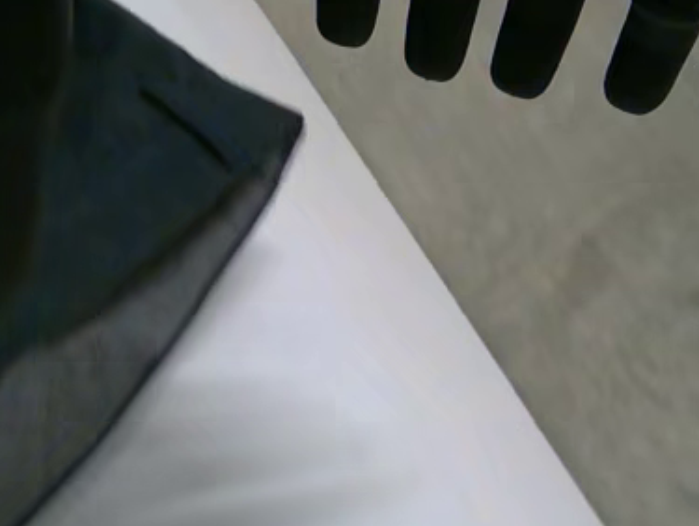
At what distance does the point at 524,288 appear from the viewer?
0.604m

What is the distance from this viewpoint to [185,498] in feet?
0.869

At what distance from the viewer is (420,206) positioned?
2.203ft

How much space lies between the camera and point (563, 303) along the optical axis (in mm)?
583

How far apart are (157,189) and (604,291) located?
39.4 centimetres

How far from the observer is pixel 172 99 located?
305 millimetres

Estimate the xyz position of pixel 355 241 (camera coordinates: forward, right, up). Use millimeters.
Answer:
(553, 4, 16)

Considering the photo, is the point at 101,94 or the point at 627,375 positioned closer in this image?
the point at 101,94

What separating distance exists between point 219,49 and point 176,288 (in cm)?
39.1

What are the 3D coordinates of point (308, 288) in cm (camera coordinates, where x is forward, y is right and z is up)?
(44.4, -2.5, -1.5)

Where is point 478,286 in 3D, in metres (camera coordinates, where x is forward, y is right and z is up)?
(0.628, 0.109, -0.020)

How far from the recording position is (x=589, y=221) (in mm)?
579

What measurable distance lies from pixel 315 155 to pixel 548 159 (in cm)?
19.2

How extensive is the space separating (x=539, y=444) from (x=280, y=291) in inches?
10.14

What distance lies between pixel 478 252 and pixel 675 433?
0.208 meters

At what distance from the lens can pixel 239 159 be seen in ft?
1.004

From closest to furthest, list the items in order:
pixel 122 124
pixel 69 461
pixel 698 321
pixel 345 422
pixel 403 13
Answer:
pixel 69 461, pixel 122 124, pixel 345 422, pixel 698 321, pixel 403 13

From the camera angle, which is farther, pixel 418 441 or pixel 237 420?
pixel 418 441

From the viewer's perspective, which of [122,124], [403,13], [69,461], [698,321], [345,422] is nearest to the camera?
[69,461]

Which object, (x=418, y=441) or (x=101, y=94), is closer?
(x=101, y=94)

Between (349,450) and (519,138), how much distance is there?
14.03 inches

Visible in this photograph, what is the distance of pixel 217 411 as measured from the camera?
310 mm

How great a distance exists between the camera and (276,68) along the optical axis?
712 mm
